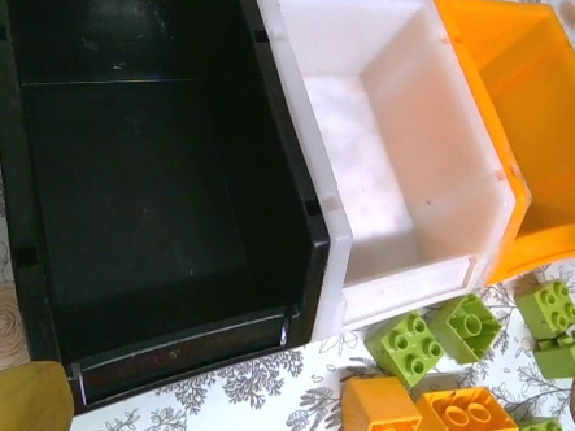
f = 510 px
> Does the hand show up to the right of the black bin at [139, 157] in the frame?
Yes.
> The orange-yellow bin at [540, 144] needs to end up where the black bin at [139, 157] is; how far left/right, up/down and forward/back should it go by the camera's axes? [cm] Positive means right and up and forward.
(-27.0, -1.9, -11.0)
